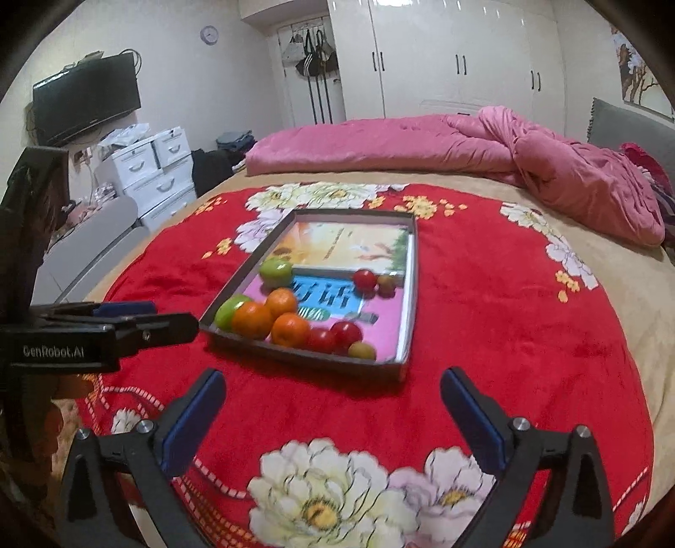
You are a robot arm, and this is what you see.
Can you tell how far the shallow grey box located at x=411, y=295 is from the camera? In inches, please. No need to be exact.
=> 11 inches
Depth reading at the red fruit located at x=364, y=280? In inches, please. No need to be exact.
=> 12 inches
which one closer to camera, the green apple located at x=226, y=312 or the small yellowish fruit located at x=362, y=351?
=> the small yellowish fruit
What depth does the camera see the pink duvet located at x=506, y=147 at? In inches, please. No need to be exact.
=> 23 inches
